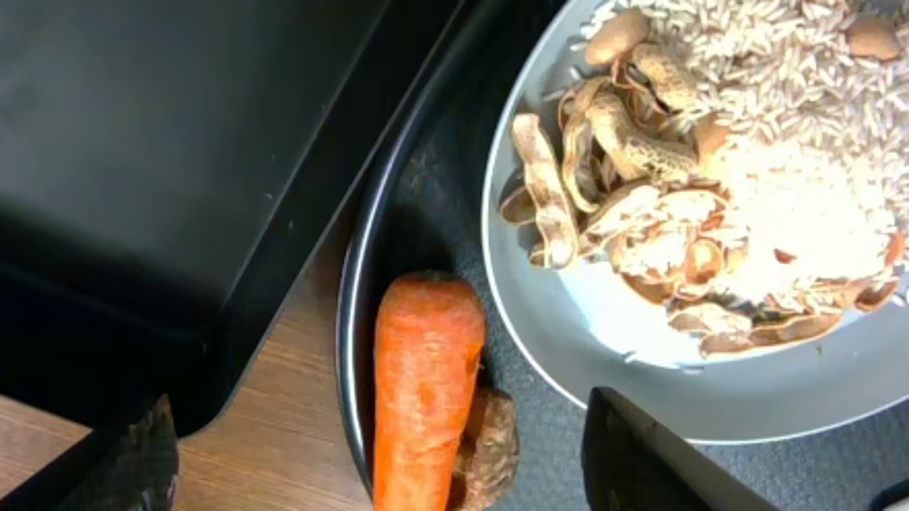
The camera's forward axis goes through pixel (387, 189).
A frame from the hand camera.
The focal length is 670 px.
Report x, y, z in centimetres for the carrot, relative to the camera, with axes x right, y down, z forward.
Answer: (1.4, 3.6, 19.4)
